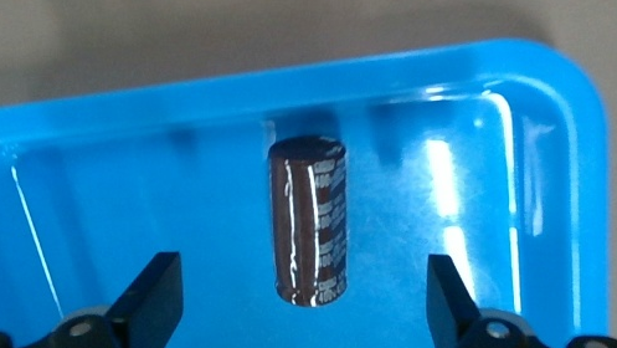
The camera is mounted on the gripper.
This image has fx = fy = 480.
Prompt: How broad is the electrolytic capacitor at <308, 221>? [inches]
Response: approximately 1.1 inches

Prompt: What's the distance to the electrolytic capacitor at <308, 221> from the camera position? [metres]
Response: approximately 0.176 metres

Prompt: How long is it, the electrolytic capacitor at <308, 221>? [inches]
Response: approximately 2.6 inches

